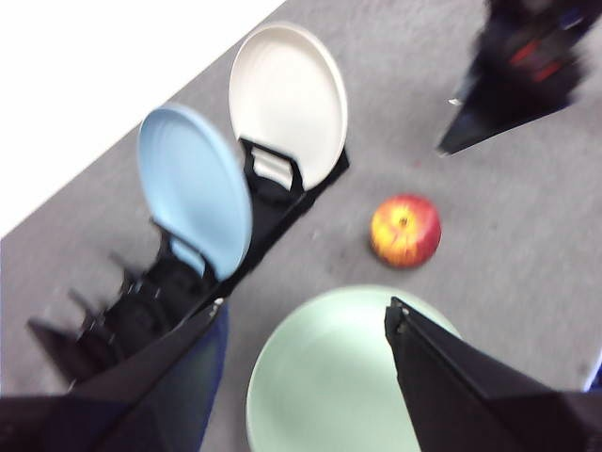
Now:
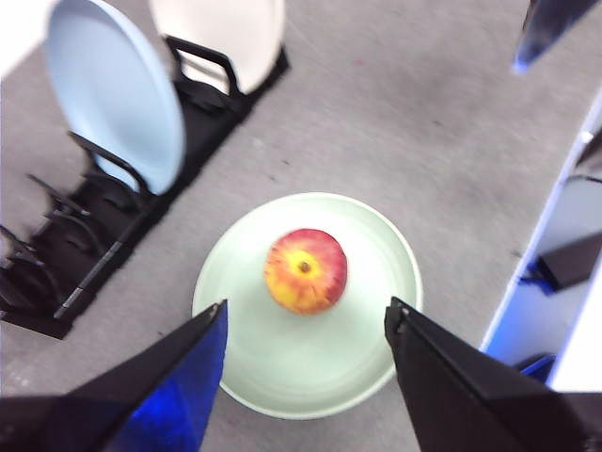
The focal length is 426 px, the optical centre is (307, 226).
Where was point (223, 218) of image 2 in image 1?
[280, 306]
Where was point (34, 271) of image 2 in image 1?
[103, 345]
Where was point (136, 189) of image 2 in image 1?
[202, 273]
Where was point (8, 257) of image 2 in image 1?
[82, 329]
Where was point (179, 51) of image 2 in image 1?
[252, 151]
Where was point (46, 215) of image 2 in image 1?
[119, 292]
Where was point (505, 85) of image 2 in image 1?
[564, 193]
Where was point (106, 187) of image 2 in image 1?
[176, 269]
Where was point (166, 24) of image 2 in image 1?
[241, 126]
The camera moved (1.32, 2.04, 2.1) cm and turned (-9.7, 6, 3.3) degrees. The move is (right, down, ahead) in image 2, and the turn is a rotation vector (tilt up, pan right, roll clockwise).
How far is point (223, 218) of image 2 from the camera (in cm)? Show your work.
Same point in image 1: (280, 306)
Lens distortion: small
Corrected for the turn = (280, 306) rotated by (9.7, -6, -3.3) degrees = (238, 236)
Shift in y = 236 - 218 = 18 px
Pixels from centre = 236 - 226 = 10 px
Depth = (focal length · move down - pixels from centre · move ahead) / shift = (426 · 2.04 - 10 · 2.1) / 18 = (869.04 - 21) / 18 = 848.04 / 18 = 47.1 cm
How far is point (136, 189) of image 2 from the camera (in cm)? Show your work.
Same point in image 1: (202, 273)
Lens distortion: small
Corrected for the turn = (202, 273) rotated by (9.7, -6, -3.3) degrees = (155, 208)
Shift in x = 155 - 136 = 19 px
Pixels from centre = 155 - 307 = -152 px
Depth = (focal length · move right - pixels from centre · move ahead) / shift = (426 · 1.32 - (-152) · 2.1) / 19 = (562.32 - (-319.2)) / 19 = 881.52 / 19 = 46.4 cm
